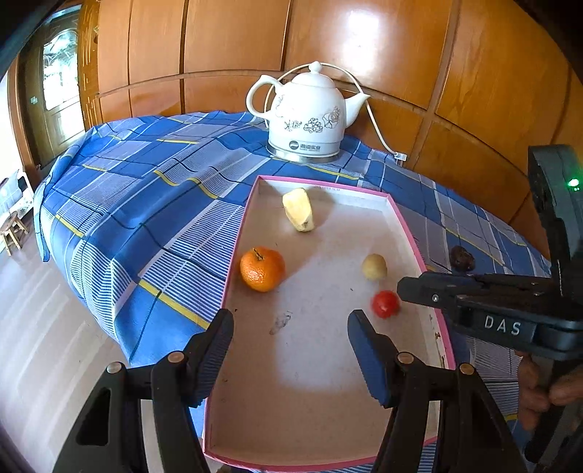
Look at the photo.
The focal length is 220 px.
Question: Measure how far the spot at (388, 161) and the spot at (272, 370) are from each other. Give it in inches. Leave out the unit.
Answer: 20.5

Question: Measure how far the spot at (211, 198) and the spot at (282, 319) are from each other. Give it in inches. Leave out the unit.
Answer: 7.8

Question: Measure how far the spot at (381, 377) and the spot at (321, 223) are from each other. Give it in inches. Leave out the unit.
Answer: 8.6

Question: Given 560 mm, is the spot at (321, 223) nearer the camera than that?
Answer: yes

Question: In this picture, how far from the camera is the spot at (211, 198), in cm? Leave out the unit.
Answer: 29.0

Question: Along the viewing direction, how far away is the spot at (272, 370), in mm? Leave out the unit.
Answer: 151

